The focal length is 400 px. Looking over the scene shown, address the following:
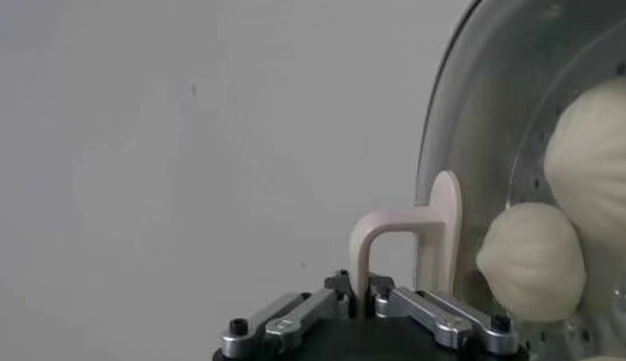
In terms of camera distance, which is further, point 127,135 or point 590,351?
point 127,135

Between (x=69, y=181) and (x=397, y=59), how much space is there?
0.44 metres

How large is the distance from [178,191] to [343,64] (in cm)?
26.3

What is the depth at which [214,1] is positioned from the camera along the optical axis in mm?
486

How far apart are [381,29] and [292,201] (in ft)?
0.80

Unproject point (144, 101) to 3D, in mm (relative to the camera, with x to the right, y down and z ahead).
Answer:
(-207, -97, 501)

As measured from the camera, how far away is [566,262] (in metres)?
0.22

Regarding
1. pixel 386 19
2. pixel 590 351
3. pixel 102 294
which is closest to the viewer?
pixel 590 351

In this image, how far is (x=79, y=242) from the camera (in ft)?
1.71

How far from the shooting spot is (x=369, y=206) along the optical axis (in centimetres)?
51.6

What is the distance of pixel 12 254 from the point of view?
52.2 cm

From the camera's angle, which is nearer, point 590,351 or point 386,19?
point 590,351

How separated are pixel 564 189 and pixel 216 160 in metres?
0.41

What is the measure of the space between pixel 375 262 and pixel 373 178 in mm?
114

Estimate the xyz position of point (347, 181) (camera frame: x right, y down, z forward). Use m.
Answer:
(0.046, 0.001, 0.512)

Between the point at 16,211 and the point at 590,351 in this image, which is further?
the point at 16,211

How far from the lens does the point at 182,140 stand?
19.93 inches

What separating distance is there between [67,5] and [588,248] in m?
0.58

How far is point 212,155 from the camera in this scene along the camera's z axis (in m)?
0.51

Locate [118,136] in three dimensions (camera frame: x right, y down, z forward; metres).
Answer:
(-0.241, -0.054, 0.506)

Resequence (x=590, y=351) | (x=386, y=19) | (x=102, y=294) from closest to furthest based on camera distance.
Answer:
(x=590, y=351) → (x=386, y=19) → (x=102, y=294)

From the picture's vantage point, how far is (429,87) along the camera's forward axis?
19.55 inches

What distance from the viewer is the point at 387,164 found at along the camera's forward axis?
20.05 inches
